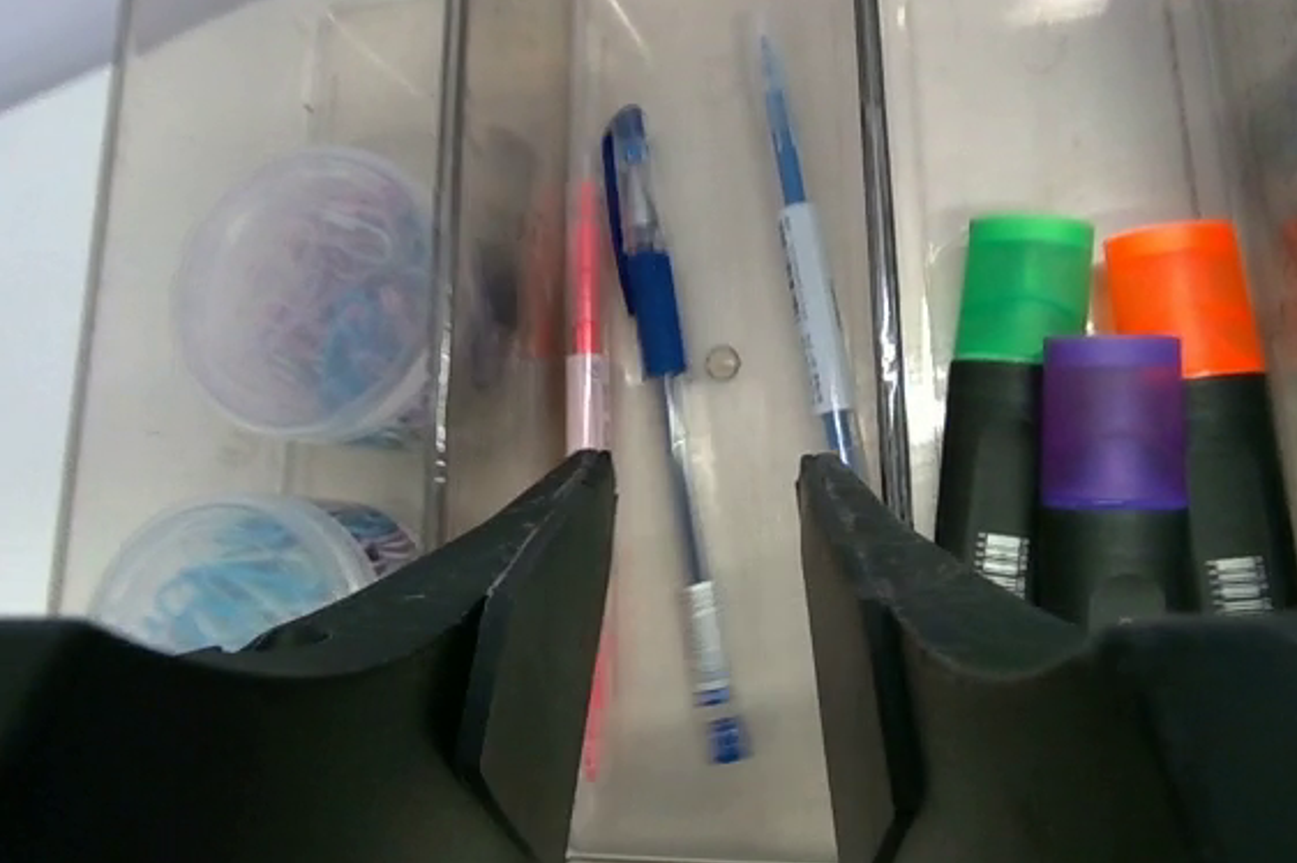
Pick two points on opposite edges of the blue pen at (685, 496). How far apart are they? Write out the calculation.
Physical size ≈ 15.1 cm
Edge pixels: (616, 113), (734, 760)
Apparent size = sqrt((734 - 616)^2 + (760 - 113)^2) = 658 px
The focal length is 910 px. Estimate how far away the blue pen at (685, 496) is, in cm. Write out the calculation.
Depth = focal length * physical size / apparent size = 910 * 15.1 / 658 = 20.9 cm
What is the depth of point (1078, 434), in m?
0.17
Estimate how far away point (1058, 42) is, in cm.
20.8
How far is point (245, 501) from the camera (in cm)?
17.2
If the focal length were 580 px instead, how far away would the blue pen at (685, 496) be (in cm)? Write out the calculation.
Depth = focal length * physical size / apparent size = 580 * 15.1 / 658 = 13.3 cm
